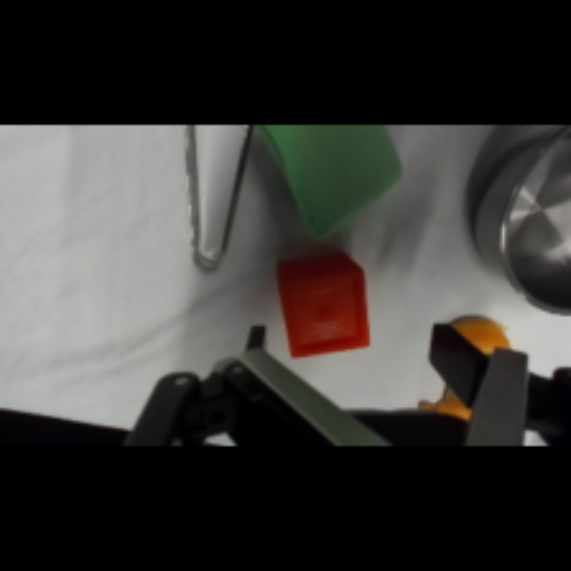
- the red cube physical width: 0.052 m
- camera depth of the red cube: 0.204 m
